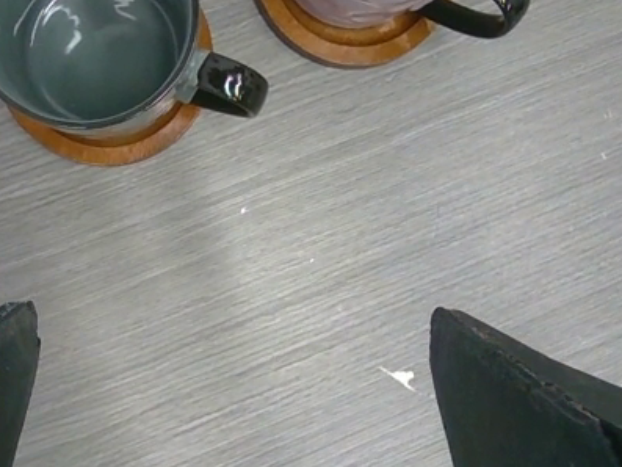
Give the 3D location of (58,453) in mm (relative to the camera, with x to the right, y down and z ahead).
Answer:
(-134, 117, 346)

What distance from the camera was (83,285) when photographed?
0.345 metres

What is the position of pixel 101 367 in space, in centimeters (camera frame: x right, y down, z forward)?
(-11.1, 7.1, 34.9)

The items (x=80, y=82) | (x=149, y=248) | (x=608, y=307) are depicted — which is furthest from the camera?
(x=608, y=307)

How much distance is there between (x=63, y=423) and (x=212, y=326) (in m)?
0.094

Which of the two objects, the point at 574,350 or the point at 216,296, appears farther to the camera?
the point at 574,350

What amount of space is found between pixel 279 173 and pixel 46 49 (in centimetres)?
13.3

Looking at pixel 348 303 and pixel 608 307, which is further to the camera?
pixel 608 307

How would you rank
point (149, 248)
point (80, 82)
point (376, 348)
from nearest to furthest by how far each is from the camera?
1. point (80, 82)
2. point (149, 248)
3. point (376, 348)

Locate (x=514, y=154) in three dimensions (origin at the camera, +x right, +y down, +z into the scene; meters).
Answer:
(0.111, -0.044, 0.386)

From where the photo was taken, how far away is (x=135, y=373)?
0.352 meters

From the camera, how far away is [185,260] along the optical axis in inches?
13.95

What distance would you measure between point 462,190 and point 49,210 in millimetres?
222

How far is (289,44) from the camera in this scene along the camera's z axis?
13.87 inches

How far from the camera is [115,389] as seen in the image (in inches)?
13.80

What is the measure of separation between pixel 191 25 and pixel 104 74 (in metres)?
0.092

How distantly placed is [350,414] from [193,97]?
0.192 metres

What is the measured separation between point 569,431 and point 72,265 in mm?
299

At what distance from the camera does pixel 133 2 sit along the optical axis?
32.7cm

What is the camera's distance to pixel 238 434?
36.4 cm

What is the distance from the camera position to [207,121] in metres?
0.353

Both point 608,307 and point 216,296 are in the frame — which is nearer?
point 216,296

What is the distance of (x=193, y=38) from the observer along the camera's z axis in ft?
0.841
